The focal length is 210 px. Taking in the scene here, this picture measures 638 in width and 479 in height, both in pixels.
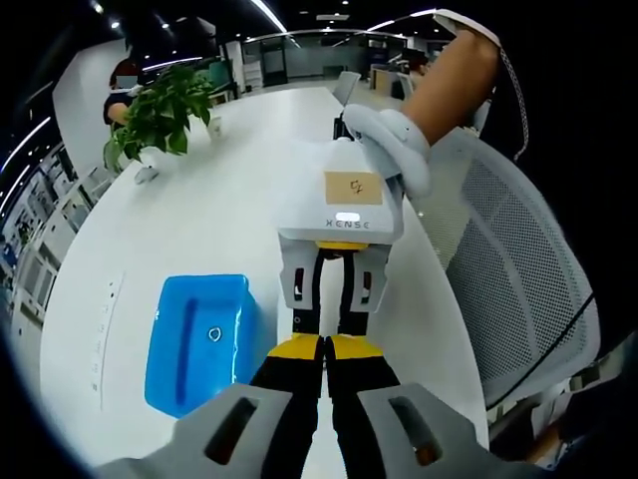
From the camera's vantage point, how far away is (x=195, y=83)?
38.9 cm

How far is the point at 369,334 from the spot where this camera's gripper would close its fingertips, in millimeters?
122

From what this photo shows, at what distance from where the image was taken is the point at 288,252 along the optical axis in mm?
159

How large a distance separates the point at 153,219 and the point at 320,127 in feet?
1.893

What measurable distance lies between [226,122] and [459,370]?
116.3 centimetres

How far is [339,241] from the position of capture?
3.88 inches

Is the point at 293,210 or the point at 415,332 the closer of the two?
the point at 293,210

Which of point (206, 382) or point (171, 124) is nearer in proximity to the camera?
point (206, 382)

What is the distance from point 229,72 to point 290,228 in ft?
6.247

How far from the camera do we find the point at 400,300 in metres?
0.240

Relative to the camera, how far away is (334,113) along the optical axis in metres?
0.754

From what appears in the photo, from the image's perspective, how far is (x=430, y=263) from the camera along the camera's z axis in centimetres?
27.1

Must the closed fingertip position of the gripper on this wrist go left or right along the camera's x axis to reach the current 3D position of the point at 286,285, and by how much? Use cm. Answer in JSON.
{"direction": "left", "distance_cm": 3.3}

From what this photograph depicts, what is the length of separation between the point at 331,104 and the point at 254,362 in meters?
1.063

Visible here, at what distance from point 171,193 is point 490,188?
0.686 m

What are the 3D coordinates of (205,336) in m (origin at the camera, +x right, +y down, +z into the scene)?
(-0.147, 0.120, 0.213)

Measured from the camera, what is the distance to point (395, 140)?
0.087 m

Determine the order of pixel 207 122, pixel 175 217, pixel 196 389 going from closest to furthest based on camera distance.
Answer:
pixel 196 389
pixel 175 217
pixel 207 122

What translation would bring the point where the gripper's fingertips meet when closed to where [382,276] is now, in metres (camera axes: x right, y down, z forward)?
(0.043, -0.029, 0.045)

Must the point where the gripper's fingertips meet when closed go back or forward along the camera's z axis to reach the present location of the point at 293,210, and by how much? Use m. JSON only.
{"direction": "back", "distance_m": 0.022}

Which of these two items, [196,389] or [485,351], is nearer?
[196,389]

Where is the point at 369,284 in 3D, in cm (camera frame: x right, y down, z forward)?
(3.6, 3.5, 16.1)

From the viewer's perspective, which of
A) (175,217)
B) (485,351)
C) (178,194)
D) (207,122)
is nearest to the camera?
(485,351)

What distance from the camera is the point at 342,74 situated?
103.7 centimetres

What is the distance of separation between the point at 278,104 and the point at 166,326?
1150 mm

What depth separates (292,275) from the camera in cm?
16.2

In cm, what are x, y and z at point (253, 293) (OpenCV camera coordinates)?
(-9.0, 7.0, 25.7)
